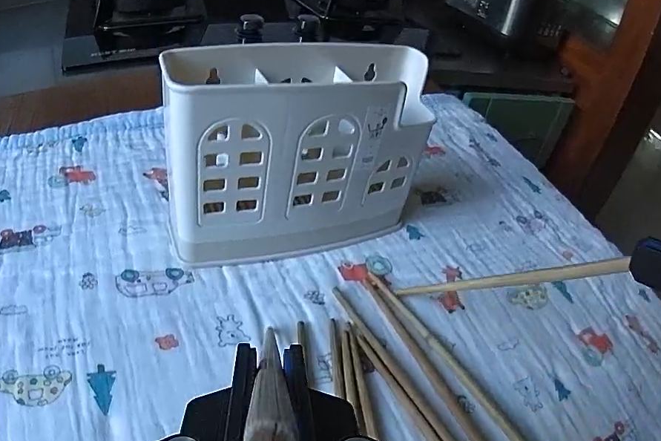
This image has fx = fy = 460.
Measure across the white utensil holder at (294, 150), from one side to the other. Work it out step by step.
Real span ≈ 15.5 cm
Edge pixels: (293, 42), (307, 253)
Span in the image = √((307 - 293)² + (253 - 42)²) = 211 px
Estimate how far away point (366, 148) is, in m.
0.298
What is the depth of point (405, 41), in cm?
81.3
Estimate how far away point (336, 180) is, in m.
0.309
